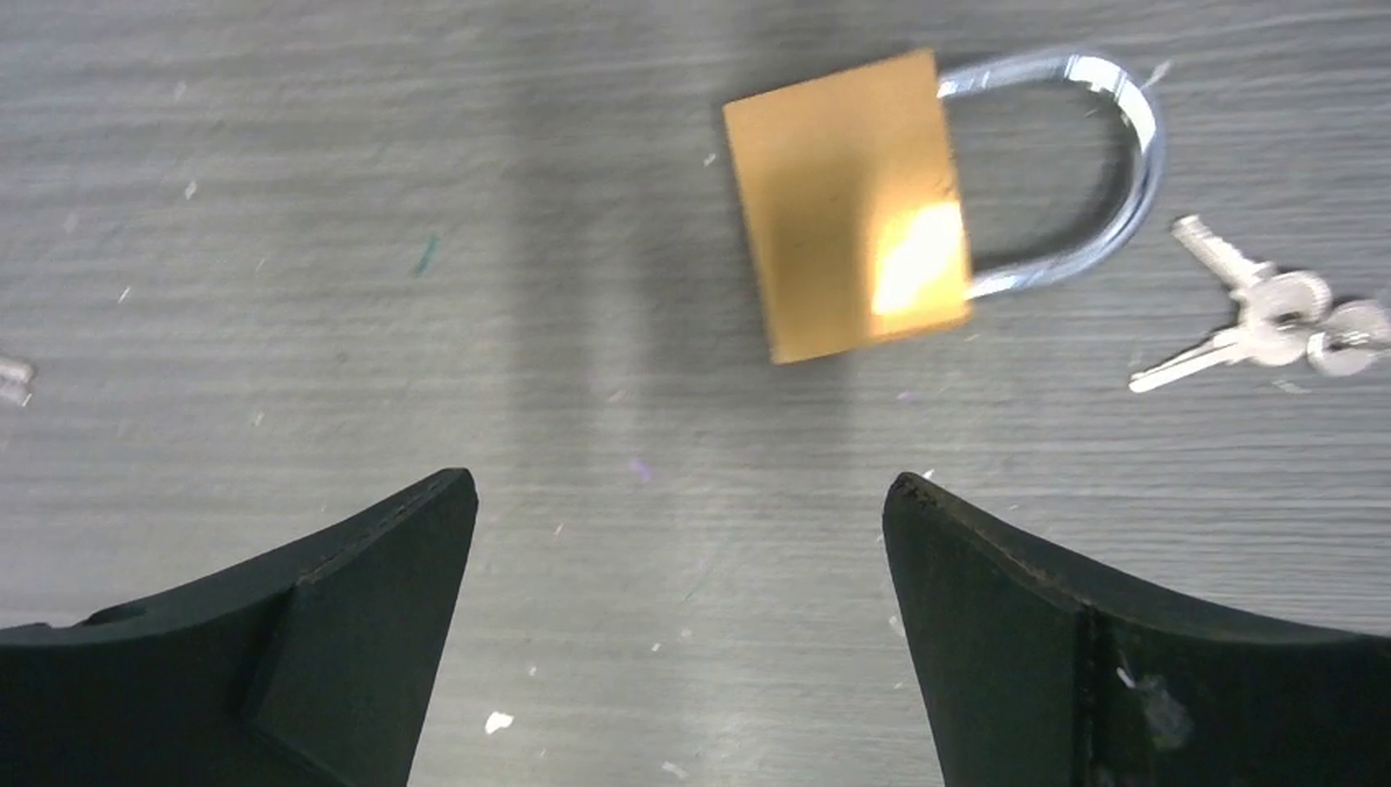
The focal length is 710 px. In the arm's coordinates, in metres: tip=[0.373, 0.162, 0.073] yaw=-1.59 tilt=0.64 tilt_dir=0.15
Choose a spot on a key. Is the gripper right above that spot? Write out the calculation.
Key: pixel (1349, 340)
Spot straight below the gripper: (702, 414)
Gap right in the image ≈ 0.165 m
Gap up in the image ≈ 0.025 m
Image right, in the arm's axes = (cos(yaw), sin(yaw)) = (cos(-1.59), sin(-1.59)) = (-0.019, -1.000)
Image up, in the arm's axes = (-sin(yaw), cos(yaw)) = (1.000, -0.019)
Move = gap right × image right + gap up × image up = 0.165 × (-0.019, -1.000) + 0.025 × (1.000, -0.019) = (0.022, -0.165) m
Goal = tip + move = (0.373, 0.162) + (0.022, -0.165) = (0.395, -0.003) m
Distance to move = √(0.022² + (-0.165)²) = 0.166 m
Lined up (within 0.02 m)? 0.166 ≥ 0.02, so no
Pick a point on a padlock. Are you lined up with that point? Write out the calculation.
Padlock: pixel (837, 138)
Spot straight below the gripper: (702, 414)
Gap right in the image ≈ 0.034 m
Gap up in the image ≈ 0.074 m
Image right, in the arm's axes = (cos(yaw), sin(yaw)) = (cos(-1.59), sin(-1.59)) = (-0.019, -1.000)
Image up, in the arm's axes = (-sin(yaw), cos(yaw)) = (1.000, -0.019)
Move = gap right × image right + gap up × image up = 0.034 × (-0.019, -1.000) + 0.074 × (1.000, -0.019) = (0.073, -0.035) m
Goal = tip + move = (0.373, 0.162) + (0.073, -0.035) = (0.446, 0.127) m
Distance to move = √(0.073² + (-0.035)²) = 0.081 m
Lined up (within 0.02 m)? 0.081 ≥ 0.02, so no
